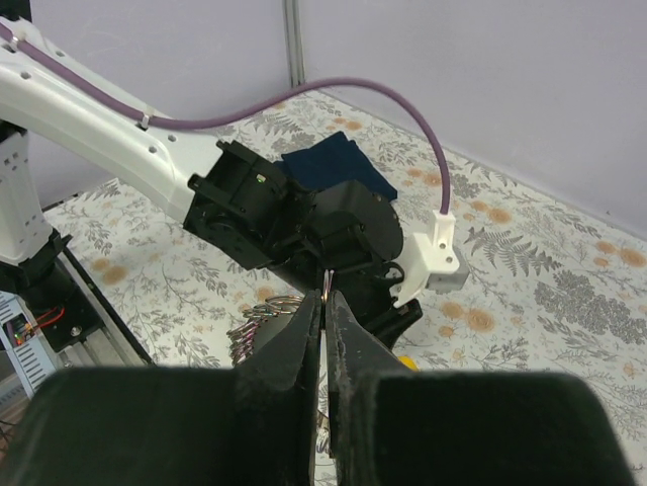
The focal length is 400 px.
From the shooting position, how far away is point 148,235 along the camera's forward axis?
2.319 feet

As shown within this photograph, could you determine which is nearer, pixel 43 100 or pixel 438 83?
pixel 43 100

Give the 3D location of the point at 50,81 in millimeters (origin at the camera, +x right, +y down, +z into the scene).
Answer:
(-191, -114, 270)

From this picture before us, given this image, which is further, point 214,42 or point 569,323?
point 214,42

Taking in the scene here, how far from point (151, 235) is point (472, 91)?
0.671 m

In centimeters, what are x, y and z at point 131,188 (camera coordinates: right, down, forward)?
(-39.5, -11.9, 79.7)

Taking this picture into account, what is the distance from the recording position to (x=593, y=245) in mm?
667

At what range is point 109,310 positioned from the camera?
613 millimetres

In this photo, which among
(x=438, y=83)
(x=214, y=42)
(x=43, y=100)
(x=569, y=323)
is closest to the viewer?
(x=43, y=100)

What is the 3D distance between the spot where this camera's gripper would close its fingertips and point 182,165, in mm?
193

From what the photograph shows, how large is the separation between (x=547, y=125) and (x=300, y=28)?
65.5 cm

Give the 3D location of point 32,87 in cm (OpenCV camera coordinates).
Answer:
(-20.0, -10.8, 26.5)

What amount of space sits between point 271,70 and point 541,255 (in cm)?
80.8

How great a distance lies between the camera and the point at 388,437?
3.1 centimetres

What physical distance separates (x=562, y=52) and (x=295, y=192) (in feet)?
1.871

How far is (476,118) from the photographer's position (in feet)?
2.631

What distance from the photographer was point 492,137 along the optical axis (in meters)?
0.799

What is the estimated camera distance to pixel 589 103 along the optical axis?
25.29 inches

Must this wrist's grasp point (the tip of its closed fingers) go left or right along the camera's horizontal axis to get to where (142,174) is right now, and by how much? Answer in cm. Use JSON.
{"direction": "left", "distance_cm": 13.9}

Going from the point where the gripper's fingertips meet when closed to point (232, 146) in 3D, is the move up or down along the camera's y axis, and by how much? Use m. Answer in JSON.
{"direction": "up", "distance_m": 0.100}

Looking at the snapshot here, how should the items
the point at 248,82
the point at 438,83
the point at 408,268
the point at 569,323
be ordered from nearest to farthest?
the point at 408,268 → the point at 569,323 → the point at 438,83 → the point at 248,82

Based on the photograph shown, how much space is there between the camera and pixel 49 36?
26.89 inches

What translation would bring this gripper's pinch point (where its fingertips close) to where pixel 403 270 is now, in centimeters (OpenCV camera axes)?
(7.0, 0.3, 21.1)

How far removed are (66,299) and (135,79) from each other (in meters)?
0.486

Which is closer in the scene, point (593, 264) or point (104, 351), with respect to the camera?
point (104, 351)

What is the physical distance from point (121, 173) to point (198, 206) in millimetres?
67

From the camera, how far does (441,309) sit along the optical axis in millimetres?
587
